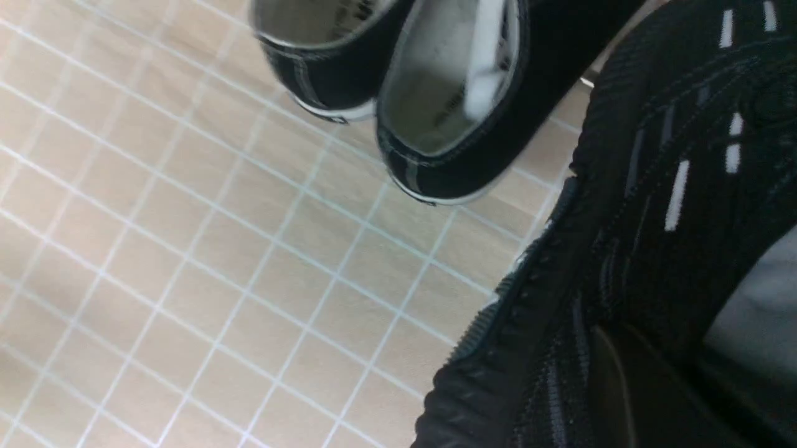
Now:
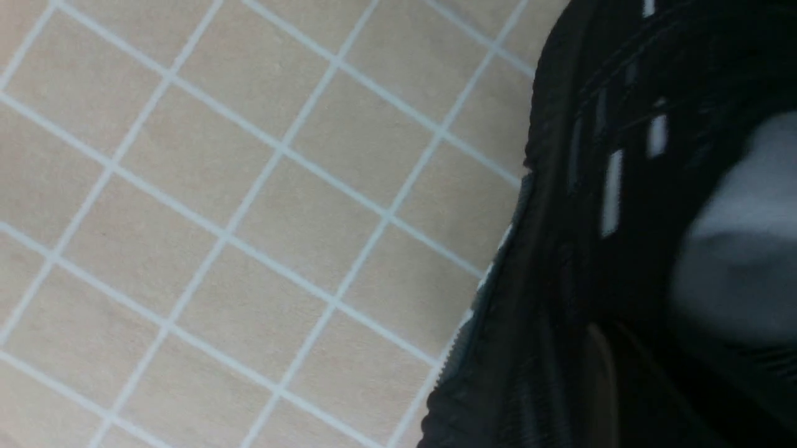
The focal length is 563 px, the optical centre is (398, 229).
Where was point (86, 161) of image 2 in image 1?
[209, 347]
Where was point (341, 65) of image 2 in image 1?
[345, 283]
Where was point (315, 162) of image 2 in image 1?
[331, 342]
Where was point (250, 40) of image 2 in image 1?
[295, 273]
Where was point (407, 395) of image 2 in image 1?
out of view
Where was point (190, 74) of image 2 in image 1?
[263, 294]
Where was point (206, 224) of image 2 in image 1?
[271, 381]
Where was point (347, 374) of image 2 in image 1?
out of view
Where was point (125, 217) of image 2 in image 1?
[228, 378]
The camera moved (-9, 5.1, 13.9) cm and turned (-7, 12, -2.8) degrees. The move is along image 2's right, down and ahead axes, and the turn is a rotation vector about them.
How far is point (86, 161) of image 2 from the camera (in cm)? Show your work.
Match in image 1: (209, 347)
Lens distortion: small
Without the rotation = (209, 347) rotated by (7, -12, 2.8) degrees = (66, 272)
Parallax in y = 272 − 161 = 111 px
Pixels from centre = 272 − 229 = 43 px
Depth = (focal length × move down − pixels from centre × move ahead) / parallax = (563 × 5.1 − 43 × 13.9) / 111 = (2871.3 − 597.7) / 111 = 2273.6 / 111 = 20.5 cm
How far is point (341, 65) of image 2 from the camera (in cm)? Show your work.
Match in image 1: (345, 283)
Lens distortion: small
Without the rotation = (345, 283) rotated by (7, -12, 2.8) degrees = (221, 209)
Parallax in y = 209 − 65 = 144 px
Pixels from centre = 209 − 229 = -20 px
Depth = (focal length × move down − pixels from centre × move ahead) / parallax = (563 × 5.1 − (-20) × 13.9) / 144 = (2871.3 − (-278)) / 144 = 3149.3 / 144 = 21.9 cm
